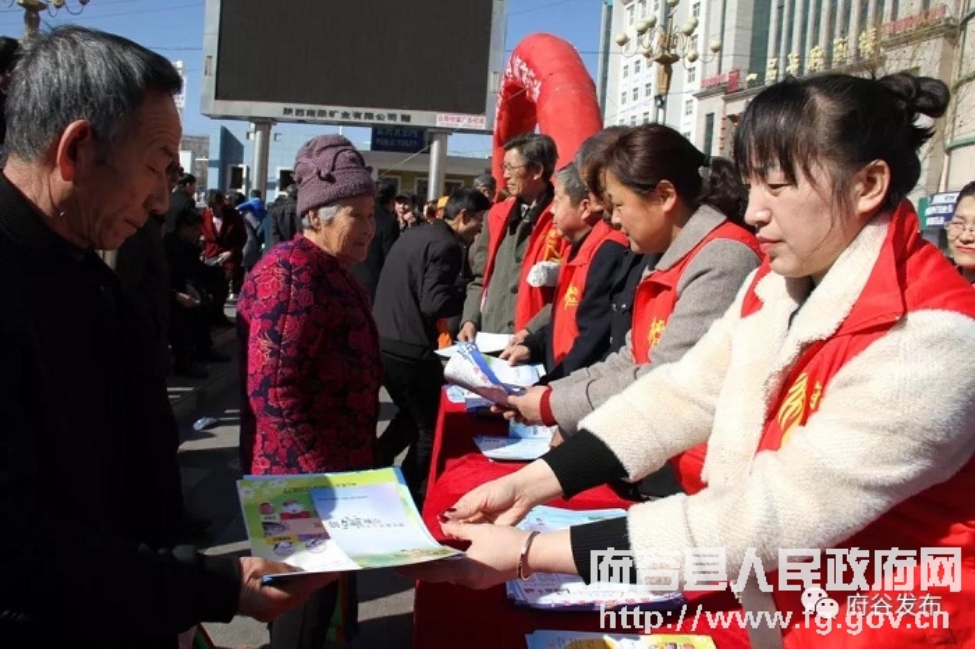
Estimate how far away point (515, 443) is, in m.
2.51
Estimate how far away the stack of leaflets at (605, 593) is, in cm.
152.2
